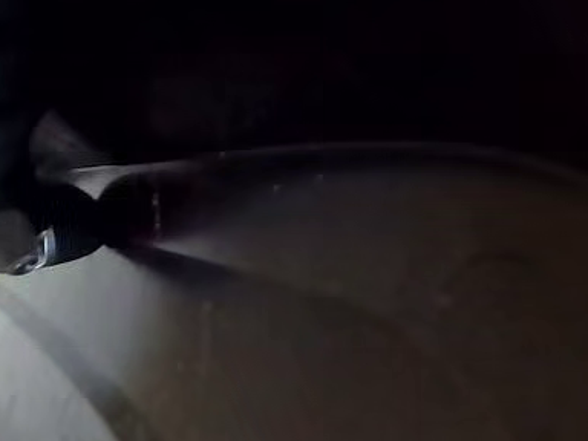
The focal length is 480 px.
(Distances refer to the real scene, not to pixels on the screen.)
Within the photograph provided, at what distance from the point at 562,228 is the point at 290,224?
43mm

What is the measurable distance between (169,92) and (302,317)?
0.055m

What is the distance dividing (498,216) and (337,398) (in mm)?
40

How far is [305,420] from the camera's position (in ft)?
0.288

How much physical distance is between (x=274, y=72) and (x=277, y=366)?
0.056 meters

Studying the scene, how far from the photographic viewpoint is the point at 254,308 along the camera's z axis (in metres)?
0.098

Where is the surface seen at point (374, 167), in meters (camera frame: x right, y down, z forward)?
(0.014, -0.009, 0.093)

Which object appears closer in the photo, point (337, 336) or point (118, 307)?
point (337, 336)

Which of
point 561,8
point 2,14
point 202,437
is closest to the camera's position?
point 2,14

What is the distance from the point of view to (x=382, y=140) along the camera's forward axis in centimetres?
9.2

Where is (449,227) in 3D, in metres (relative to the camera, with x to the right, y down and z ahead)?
(0.025, 0.001, 0.085)

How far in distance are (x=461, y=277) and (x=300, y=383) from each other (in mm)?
33

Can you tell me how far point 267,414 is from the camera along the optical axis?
0.091 m

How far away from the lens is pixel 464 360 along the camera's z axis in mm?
80

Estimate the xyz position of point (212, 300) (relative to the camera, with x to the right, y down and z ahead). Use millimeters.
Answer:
(-18, 18, 103)

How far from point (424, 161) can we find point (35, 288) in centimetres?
11.1

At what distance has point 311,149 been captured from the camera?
9.6 centimetres

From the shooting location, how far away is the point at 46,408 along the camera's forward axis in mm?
119

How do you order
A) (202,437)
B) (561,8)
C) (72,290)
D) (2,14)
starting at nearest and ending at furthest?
(2,14), (561,8), (202,437), (72,290)

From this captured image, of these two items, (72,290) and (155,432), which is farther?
(72,290)

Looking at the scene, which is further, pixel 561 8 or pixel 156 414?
pixel 156 414

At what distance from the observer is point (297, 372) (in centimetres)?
9.1

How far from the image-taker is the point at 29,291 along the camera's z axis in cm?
13.3
